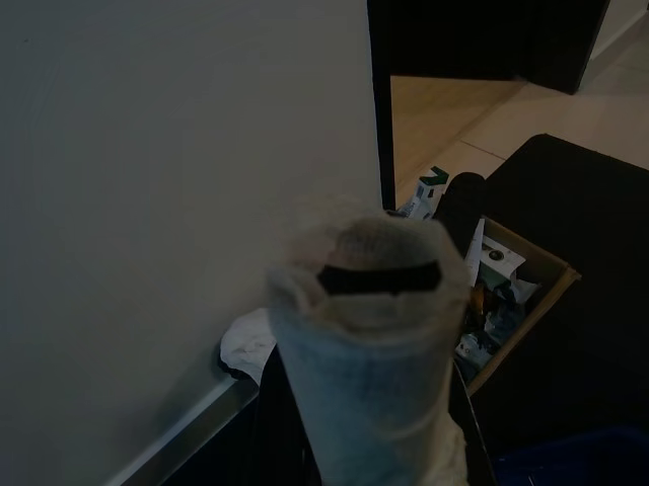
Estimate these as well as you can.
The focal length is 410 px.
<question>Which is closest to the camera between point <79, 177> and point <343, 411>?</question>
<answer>point <343, 411></answer>
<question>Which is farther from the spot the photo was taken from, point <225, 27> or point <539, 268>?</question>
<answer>point <539, 268></answer>
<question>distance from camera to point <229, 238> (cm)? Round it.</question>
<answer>50 cm</answer>
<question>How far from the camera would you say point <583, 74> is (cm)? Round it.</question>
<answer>116 cm</answer>
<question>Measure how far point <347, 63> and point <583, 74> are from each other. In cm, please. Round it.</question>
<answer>101 cm</answer>
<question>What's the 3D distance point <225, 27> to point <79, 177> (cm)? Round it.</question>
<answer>18 cm</answer>
